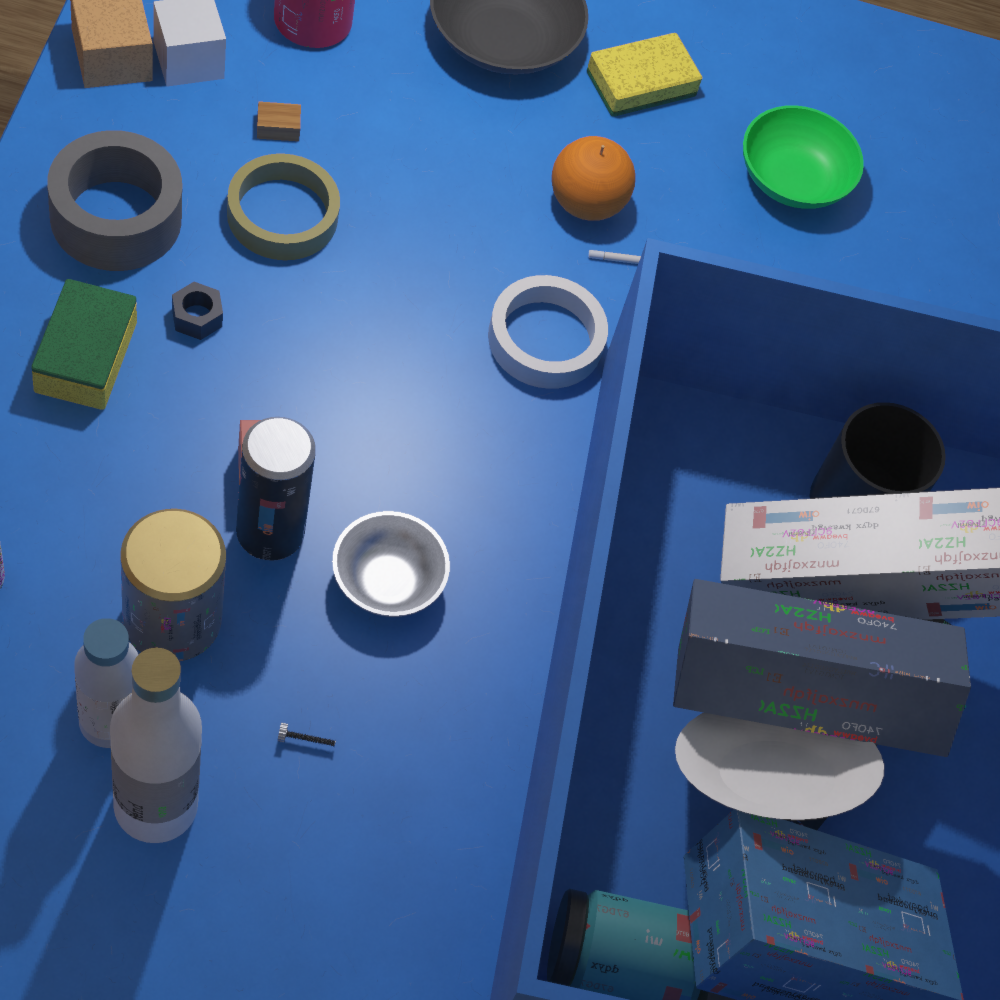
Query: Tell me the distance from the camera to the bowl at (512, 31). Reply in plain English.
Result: It's 1.87 m away.
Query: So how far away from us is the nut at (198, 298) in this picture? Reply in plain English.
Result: Its depth is about 1.67 m.
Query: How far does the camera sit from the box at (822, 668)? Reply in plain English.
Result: About 1.40 m from the camera.
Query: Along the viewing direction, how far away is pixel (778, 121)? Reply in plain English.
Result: Depth: 1.84 m.
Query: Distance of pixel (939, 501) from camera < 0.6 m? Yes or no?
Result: No
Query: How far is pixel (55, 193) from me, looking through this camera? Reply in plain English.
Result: Pixel (55, 193) sits about 1.65 m away.
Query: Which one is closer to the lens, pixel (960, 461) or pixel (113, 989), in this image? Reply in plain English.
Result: Should be pixel (113, 989).
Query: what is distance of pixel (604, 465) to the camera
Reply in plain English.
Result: I'd estimate 1.48 m.
